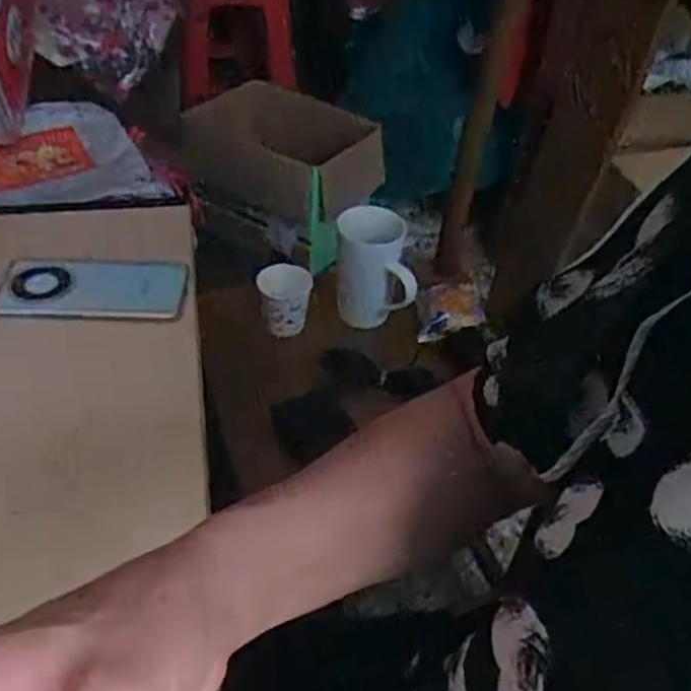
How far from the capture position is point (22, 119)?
116.5 centimetres

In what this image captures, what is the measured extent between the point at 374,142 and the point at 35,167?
86.9 cm

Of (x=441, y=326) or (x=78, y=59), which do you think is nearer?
(x=441, y=326)

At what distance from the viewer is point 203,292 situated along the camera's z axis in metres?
0.893

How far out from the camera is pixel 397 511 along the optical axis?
369mm

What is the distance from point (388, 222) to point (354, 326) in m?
0.145

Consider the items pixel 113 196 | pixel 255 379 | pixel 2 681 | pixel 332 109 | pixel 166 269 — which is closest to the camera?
pixel 2 681

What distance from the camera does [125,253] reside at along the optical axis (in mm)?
887

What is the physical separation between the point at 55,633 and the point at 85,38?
1.295 meters

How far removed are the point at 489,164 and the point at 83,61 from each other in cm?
78.9

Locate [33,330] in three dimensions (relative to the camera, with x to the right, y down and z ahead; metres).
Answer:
(-0.273, -0.013, 0.649)

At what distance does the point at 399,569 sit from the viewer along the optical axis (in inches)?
15.06

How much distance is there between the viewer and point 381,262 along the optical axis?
2.979 feet

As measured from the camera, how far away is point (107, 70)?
4.607 ft

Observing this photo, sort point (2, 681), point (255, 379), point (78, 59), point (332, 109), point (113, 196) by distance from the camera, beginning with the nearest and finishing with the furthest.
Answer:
1. point (2, 681)
2. point (255, 379)
3. point (113, 196)
4. point (78, 59)
5. point (332, 109)

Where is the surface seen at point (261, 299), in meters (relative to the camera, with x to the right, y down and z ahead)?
(-0.105, -0.057, 0.919)

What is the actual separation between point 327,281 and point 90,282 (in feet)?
1.146

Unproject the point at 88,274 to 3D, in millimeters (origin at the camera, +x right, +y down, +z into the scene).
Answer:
(-240, -66, 690)

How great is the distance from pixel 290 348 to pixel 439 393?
522 mm

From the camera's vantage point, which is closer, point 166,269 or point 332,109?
point 166,269

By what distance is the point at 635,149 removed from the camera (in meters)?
0.807

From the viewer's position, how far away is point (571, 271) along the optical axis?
360 mm

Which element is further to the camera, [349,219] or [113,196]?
[113,196]
